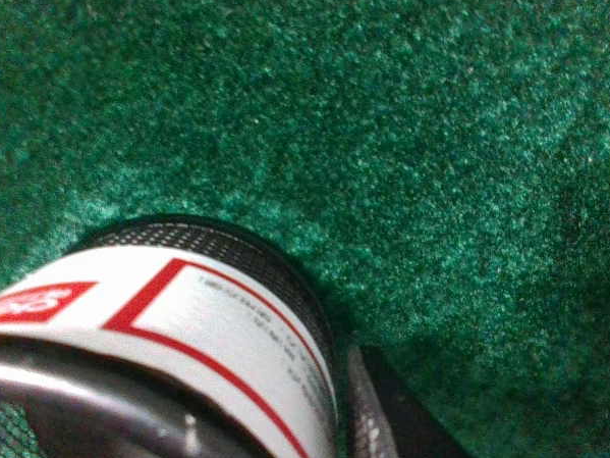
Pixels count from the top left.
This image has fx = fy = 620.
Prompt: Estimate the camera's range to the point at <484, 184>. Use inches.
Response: 6.3 inches

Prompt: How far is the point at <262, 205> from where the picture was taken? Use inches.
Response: 6.2 inches

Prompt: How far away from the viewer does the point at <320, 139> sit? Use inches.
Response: 6.1 inches

